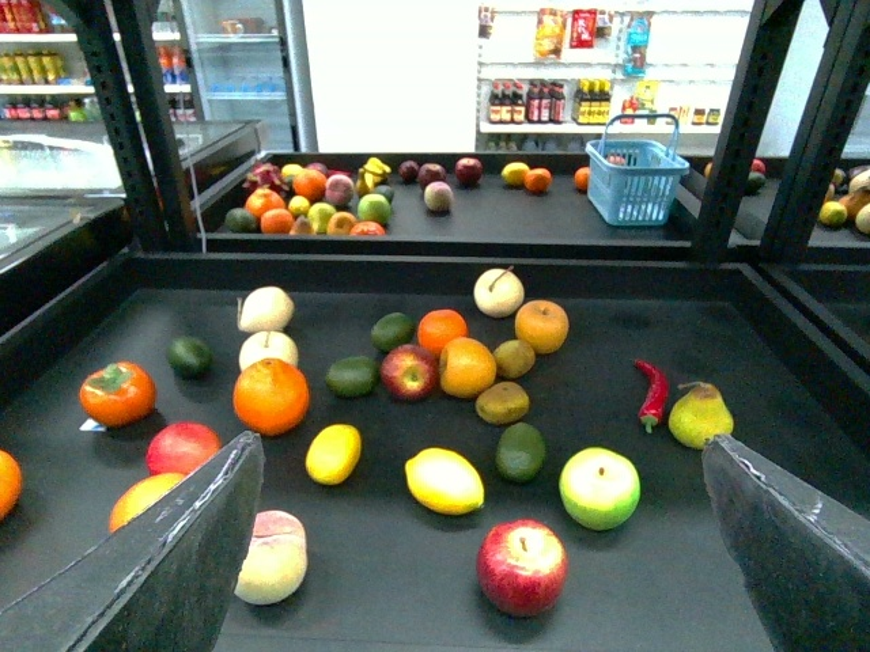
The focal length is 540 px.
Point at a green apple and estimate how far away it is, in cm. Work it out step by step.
Position in the image: (600, 482)
Edges: (562, 470), (635, 507)
Size in pixels = √((635 − 562)² + (507 − 470)²) = 82 px
Physical size ≈ 8.3 cm
Depth = focal length × physical size ÷ size in pixels = 540 × 8.3 ÷ 82 = 54.7 cm
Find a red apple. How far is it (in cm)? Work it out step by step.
Position in the image: (521, 556)
Edges: (477, 567), (567, 567)
Size in pixels = 567 − 477 = 90 px
Physical size ≈ 8.2 cm
Depth = focal length × physical size ÷ size in pixels = 540 × 8.2 ÷ 90 = 49.2 cm
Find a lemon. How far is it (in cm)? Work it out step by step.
Position in the image: (445, 482)
Edges: (407, 480), (481, 480)
Size in pixels = 481 − 407 = 74 px
Physical size ≈ 8.5 cm
Depth = focal length × physical size ÷ size in pixels = 540 × 8.5 ÷ 74 = 62.0 cm
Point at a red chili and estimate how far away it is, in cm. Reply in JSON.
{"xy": [650, 414], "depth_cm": 72.2}
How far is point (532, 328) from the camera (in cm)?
87.2
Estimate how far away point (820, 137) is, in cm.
91.3
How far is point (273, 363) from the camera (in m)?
0.71
